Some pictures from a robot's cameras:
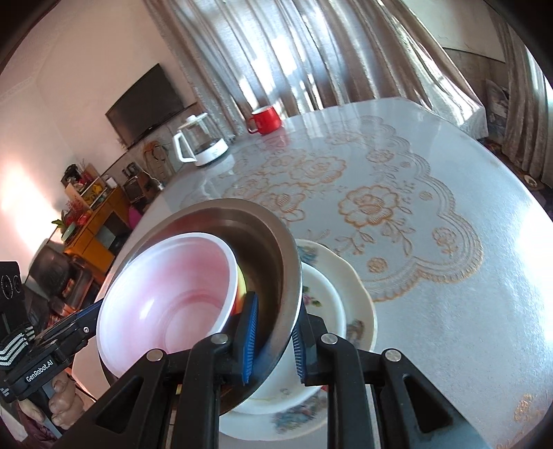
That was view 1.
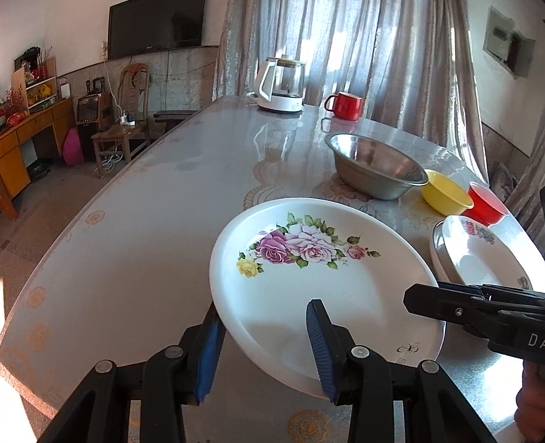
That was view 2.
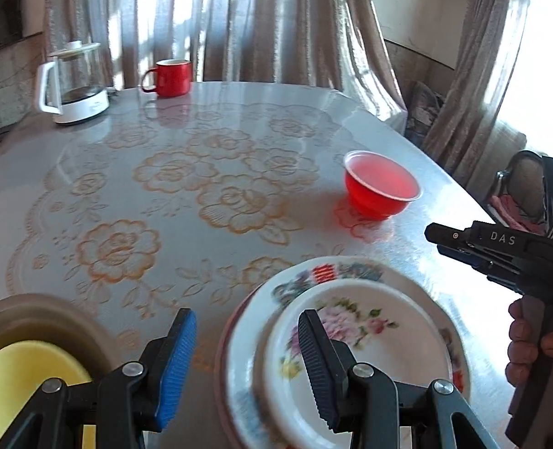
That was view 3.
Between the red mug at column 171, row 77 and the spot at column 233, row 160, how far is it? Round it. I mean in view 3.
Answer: 0.3 m
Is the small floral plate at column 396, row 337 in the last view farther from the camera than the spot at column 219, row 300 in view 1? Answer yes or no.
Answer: yes
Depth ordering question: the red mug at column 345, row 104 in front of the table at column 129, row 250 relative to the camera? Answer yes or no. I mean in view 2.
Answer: no
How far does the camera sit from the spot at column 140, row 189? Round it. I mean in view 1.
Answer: 2.2 m
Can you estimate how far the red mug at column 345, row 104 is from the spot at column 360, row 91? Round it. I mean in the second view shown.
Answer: 1.2 m
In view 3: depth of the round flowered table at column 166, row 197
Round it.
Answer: 0.3 m
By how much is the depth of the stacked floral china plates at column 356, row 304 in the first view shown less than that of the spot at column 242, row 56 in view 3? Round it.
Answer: 1.4 m
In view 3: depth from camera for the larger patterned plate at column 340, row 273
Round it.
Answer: 0.2 m
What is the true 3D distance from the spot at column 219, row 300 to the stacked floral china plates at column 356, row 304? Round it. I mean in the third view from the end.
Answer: 0.1 m
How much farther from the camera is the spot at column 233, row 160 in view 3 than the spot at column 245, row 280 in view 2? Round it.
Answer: 0.3 m
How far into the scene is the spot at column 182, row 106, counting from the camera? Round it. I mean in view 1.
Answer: 1.6 m
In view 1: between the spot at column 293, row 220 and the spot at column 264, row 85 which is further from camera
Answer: the spot at column 264, row 85
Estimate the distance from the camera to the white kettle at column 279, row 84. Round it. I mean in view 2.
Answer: 0.6 m
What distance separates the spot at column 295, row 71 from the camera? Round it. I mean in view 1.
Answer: 1.3 m
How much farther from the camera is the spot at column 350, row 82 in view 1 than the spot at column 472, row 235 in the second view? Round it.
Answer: 1.0 m
